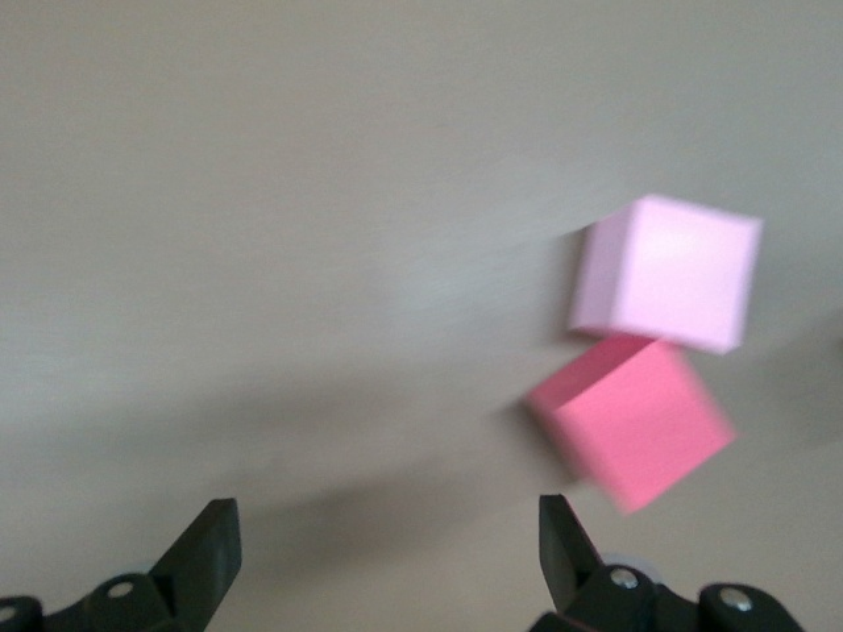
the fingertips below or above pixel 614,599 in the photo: above
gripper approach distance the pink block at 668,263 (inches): 3
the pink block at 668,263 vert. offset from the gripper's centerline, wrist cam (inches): 3 up
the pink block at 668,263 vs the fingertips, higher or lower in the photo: higher
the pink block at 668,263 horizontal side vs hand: right
